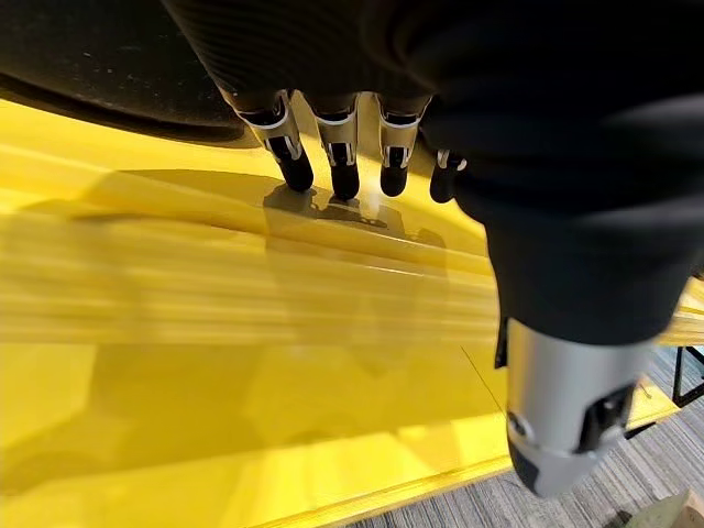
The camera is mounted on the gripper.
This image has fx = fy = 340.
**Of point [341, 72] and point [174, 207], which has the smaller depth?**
point [341, 72]

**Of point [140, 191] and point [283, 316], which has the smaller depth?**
point [140, 191]

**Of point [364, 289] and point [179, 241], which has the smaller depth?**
point [179, 241]

